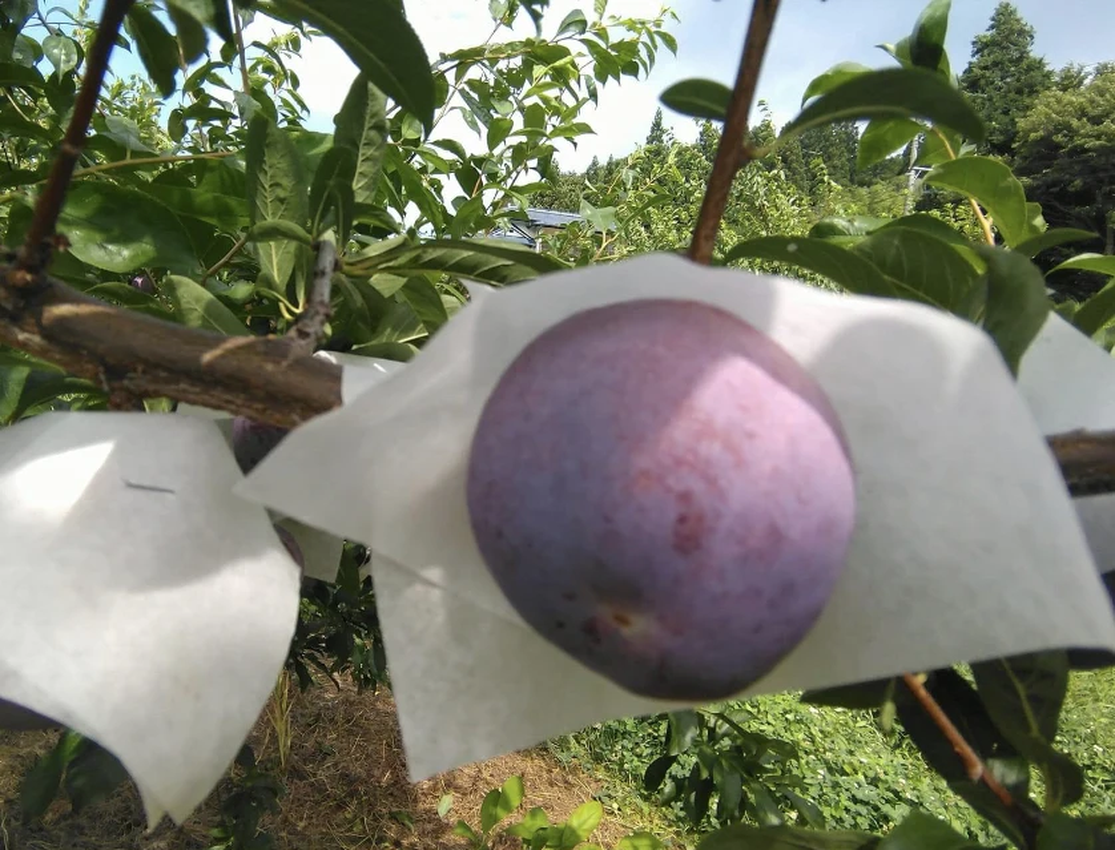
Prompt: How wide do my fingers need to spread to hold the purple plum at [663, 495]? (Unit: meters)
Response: Around 0.063m across.

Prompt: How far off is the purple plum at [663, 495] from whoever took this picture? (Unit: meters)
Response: 0.168m or so.

